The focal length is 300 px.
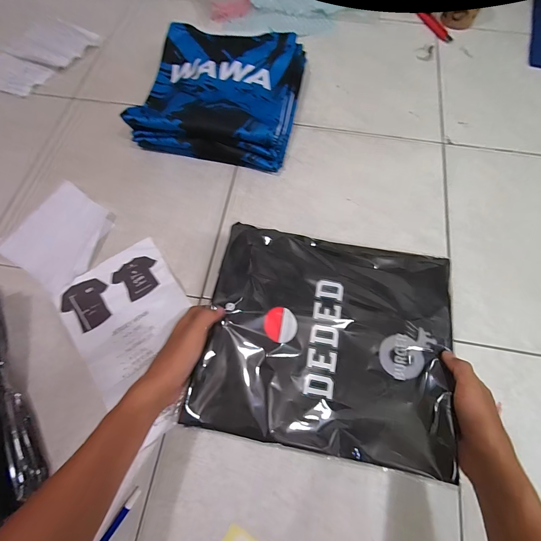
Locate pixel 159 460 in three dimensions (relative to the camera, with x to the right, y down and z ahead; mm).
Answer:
(-151, 257, 413)

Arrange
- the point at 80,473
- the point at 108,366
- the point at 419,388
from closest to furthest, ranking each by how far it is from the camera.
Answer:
the point at 80,473 < the point at 419,388 < the point at 108,366

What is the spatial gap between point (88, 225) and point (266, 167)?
333 millimetres

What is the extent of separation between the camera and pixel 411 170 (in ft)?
1.914

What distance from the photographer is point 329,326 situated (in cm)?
41.1

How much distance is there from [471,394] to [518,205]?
41.2 centimetres

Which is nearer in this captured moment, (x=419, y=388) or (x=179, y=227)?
(x=419, y=388)

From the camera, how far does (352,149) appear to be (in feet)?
2.001

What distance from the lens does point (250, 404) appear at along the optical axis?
36.1 centimetres

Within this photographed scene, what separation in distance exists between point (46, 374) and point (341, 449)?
43.0cm

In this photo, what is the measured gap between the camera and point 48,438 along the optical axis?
16.58 inches

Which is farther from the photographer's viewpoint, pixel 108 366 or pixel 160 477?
pixel 108 366

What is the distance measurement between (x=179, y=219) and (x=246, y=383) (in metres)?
0.330

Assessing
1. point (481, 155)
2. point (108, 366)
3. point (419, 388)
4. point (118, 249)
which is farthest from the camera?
point (481, 155)

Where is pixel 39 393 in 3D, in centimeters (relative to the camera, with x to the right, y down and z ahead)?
(-33.4, 17.8, 44.1)

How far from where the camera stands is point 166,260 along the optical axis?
51.6 centimetres

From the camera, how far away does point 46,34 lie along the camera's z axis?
72.9cm

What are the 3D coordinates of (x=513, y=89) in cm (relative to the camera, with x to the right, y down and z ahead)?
(55.4, -41.3, 69.4)

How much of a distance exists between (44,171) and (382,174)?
2.187 feet

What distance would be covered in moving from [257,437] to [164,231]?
1.229 ft

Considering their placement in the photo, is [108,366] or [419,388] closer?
[419,388]

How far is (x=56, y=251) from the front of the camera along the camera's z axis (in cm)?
51.1

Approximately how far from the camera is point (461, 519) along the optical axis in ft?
1.265
